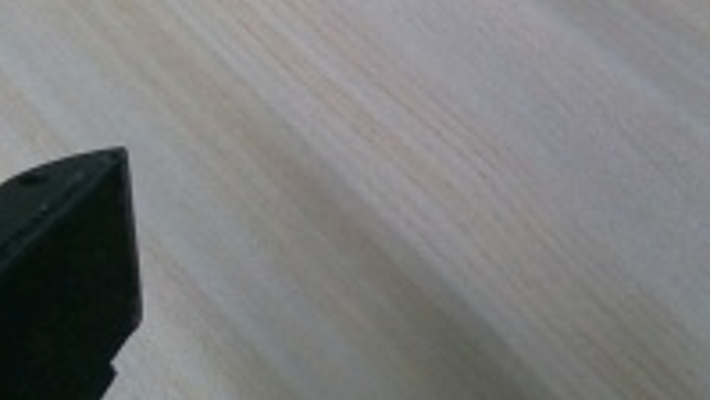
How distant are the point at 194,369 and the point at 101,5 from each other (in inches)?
2.95

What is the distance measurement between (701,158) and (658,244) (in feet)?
0.061

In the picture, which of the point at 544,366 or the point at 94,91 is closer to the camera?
the point at 544,366

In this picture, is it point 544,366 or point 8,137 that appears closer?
point 544,366

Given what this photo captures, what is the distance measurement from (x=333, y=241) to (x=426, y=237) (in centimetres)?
1.7

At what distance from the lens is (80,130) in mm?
155

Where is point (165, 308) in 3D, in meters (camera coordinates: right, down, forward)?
(-0.033, 0.019, 0.146)

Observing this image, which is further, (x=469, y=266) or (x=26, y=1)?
(x=26, y=1)

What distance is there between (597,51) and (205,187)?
80mm

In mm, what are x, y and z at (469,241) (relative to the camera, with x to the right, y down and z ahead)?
(21, 7, 142)

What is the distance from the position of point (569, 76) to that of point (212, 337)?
82 mm

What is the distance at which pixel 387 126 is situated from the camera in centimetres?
14.8

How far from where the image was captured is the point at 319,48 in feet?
0.500

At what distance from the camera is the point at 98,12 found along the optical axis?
16.0cm

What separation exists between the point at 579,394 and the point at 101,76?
0.355 feet

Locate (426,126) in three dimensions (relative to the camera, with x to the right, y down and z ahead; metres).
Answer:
(0.014, -0.014, 0.147)

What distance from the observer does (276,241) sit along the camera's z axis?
14.6cm

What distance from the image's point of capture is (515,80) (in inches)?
5.77

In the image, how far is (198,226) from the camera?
5.84 inches

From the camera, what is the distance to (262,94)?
15.2 cm

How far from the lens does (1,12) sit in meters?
0.162
